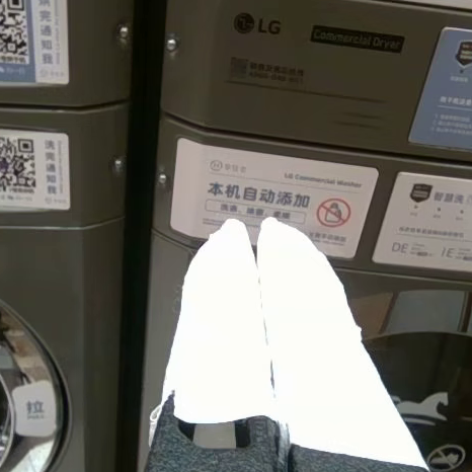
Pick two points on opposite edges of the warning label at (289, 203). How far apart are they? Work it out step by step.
Actual size ≈ 19.5 cm
Opposite edges: (170, 184), (367, 216)
Size in pixels = √((367 − 170)² + (216 − 184)²) = 200 px
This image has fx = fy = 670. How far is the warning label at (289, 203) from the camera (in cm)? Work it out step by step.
Depth = focal length × actual size / size in pixels = 670 × 19.5 / 200 = 65.3 cm
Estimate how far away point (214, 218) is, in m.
0.664
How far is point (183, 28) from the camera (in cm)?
56.9
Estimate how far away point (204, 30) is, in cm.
56.1
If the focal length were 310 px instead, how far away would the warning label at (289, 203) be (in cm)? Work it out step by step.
Depth = focal length × actual size / size in pixels = 310 × 19.5 / 200 = 30.2 cm
